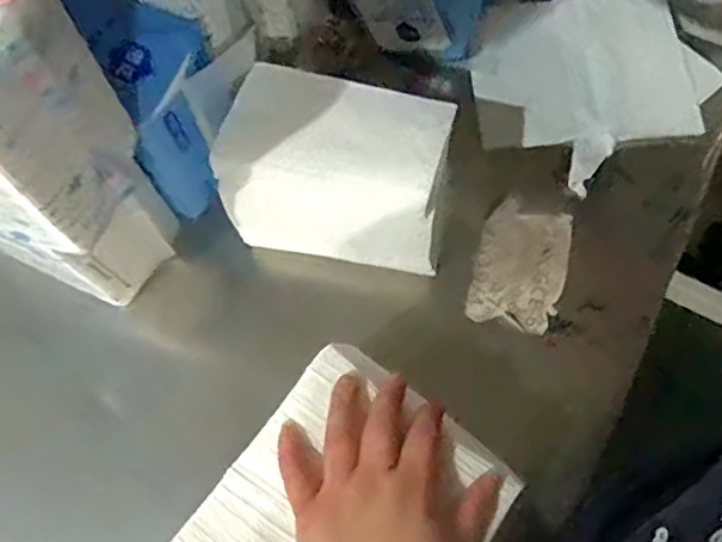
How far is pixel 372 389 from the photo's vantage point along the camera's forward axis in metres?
0.441

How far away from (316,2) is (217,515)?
0.415 metres

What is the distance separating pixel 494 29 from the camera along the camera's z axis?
0.622 m

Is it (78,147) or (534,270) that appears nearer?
(78,147)

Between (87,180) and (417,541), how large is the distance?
10.70 inches

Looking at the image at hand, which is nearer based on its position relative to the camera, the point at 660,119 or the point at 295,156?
the point at 295,156

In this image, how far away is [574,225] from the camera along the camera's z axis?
555mm

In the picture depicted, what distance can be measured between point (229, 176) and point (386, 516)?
0.818 ft

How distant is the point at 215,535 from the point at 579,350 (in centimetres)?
29.9

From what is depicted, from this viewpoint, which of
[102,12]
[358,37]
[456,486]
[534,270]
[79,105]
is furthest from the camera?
[358,37]

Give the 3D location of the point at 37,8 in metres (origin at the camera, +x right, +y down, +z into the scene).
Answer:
(-0.142, -0.115, 0.299)

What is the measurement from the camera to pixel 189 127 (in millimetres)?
464

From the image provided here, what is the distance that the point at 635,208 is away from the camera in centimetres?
56.6

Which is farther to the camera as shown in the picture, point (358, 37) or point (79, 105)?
point (358, 37)

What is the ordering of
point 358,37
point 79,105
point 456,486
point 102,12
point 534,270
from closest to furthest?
point 79,105
point 456,486
point 102,12
point 534,270
point 358,37

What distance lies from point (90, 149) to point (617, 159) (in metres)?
0.418

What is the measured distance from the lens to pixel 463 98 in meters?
0.609

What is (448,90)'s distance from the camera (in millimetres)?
623

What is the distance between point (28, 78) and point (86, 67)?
0.178 ft

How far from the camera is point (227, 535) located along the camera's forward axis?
0.416m

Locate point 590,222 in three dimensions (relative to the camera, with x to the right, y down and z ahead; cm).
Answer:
(19.1, -4.0, 56.0)

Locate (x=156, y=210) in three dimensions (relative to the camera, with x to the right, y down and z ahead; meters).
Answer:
(-0.147, -0.044, 0.491)

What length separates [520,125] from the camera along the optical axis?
0.592m
